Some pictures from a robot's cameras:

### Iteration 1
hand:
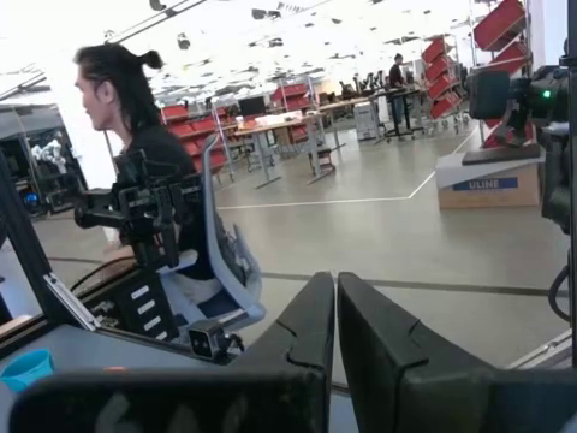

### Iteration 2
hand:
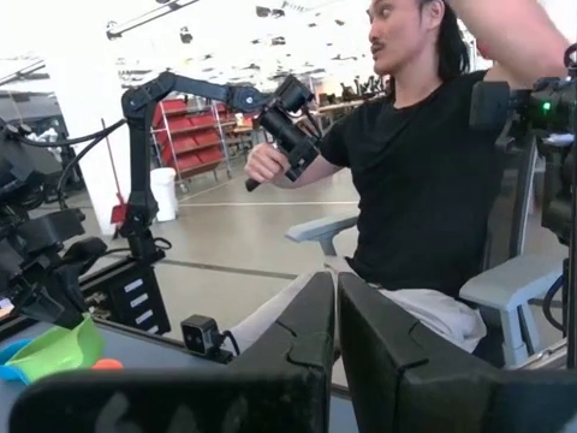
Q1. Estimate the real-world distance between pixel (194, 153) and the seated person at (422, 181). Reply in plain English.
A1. The distance is about 4.19 meters.

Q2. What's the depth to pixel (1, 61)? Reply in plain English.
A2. Looks like 3.85 meters.

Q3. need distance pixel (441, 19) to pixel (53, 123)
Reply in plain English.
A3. They're about 4.41 meters apart.

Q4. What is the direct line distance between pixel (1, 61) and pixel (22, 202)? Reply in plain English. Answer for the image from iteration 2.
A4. Around 4.48 meters, point to point.

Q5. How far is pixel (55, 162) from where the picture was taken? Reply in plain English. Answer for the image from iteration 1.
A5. It's 4.20 meters away.

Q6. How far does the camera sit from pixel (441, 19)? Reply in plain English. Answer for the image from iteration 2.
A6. 0.65 meters from the camera.

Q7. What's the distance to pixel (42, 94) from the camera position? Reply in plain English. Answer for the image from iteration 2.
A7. Its depth is about 4.03 meters.

